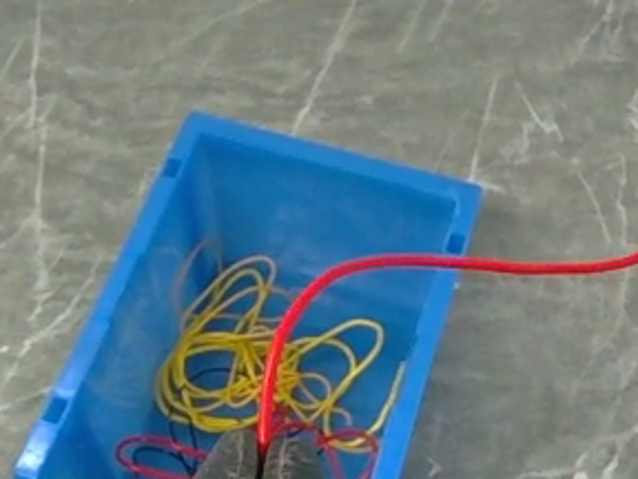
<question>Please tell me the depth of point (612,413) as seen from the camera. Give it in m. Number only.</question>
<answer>0.530</answer>
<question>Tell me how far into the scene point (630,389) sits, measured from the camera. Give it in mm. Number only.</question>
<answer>538</answer>
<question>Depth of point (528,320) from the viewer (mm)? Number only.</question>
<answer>561</answer>
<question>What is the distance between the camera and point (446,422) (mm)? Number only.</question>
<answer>523</answer>
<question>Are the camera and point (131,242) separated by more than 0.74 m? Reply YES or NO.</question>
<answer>NO</answer>
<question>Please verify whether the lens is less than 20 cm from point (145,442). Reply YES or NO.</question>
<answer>NO</answer>
